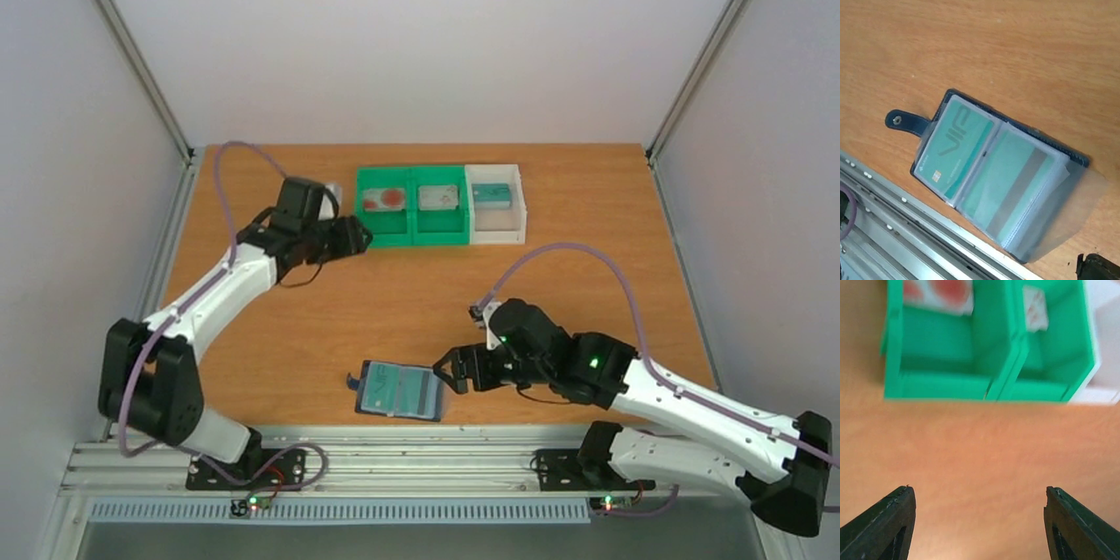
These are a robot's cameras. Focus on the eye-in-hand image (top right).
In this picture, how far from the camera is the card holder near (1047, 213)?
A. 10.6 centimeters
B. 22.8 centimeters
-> B
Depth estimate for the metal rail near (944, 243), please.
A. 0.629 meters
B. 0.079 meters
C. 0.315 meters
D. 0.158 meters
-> C
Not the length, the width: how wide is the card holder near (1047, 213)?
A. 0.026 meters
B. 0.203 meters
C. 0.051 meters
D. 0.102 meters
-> D
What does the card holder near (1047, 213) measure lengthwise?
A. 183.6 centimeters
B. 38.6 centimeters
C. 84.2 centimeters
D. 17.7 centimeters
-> D
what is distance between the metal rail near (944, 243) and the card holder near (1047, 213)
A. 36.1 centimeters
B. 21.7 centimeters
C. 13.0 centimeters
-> C
